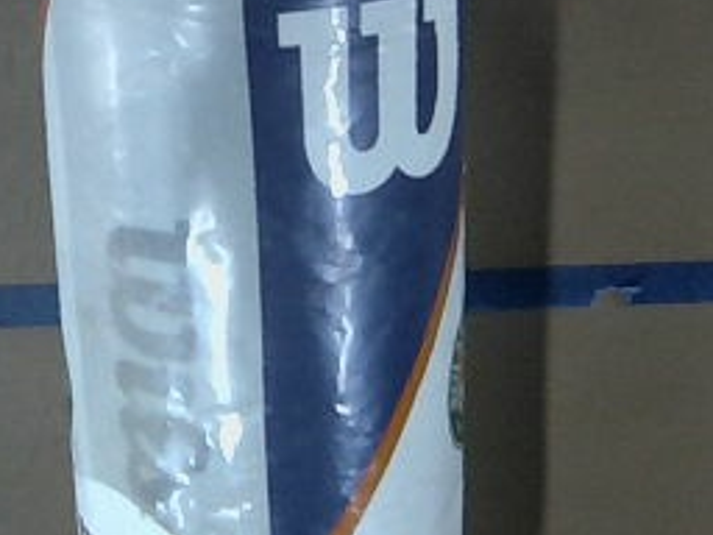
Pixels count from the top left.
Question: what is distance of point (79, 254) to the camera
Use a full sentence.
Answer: Measured from the camera, point (79, 254) is 0.216m away.

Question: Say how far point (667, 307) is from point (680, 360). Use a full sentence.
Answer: The 3D distance between point (667, 307) and point (680, 360) comes to 0.013m.

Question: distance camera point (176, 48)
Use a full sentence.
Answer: Seen from the camera, point (176, 48) lies at a depth of 0.192m.

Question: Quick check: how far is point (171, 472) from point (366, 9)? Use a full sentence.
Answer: Point (171, 472) and point (366, 9) sit about 0.085m from each other.

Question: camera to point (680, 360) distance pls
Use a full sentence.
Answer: The depth at point (680, 360) is 0.304m.

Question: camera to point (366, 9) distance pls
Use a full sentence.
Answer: Along the camera's viewing axis, point (366, 9) is 0.193m out.

